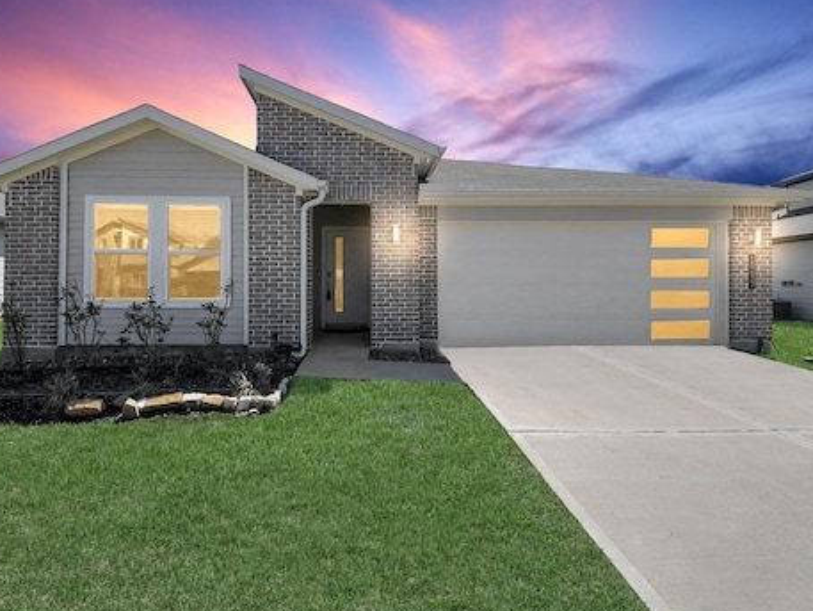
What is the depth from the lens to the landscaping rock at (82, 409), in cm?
535.2
